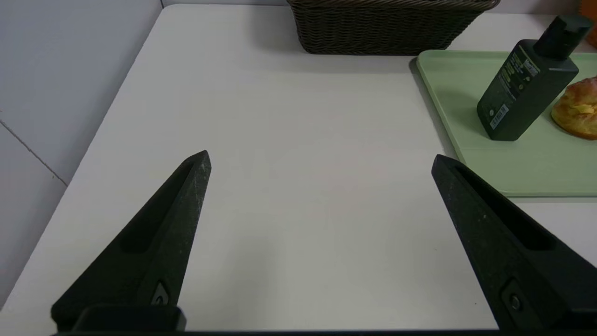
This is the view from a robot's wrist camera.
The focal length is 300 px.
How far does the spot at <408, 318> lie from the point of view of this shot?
It's 24.1 cm away.
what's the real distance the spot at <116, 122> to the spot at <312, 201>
It comes to 26.4 cm.
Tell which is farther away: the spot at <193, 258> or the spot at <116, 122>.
The spot at <116, 122>, by depth.
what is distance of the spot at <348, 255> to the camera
About 27.3 cm from the camera.
